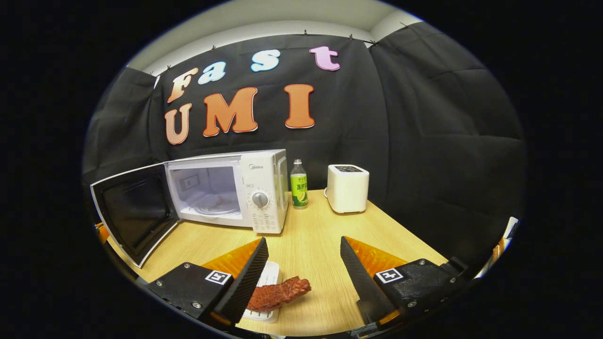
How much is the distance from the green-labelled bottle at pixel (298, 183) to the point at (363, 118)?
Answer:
58.0 cm.
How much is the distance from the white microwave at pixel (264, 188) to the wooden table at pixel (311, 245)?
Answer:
20.6 cm.
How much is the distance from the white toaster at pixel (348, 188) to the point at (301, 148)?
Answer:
41.7 cm.
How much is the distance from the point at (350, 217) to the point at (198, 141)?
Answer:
94.8 cm.
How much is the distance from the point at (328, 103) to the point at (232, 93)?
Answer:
56.8 cm.
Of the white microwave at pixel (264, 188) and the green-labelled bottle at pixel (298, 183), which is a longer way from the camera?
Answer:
The green-labelled bottle.
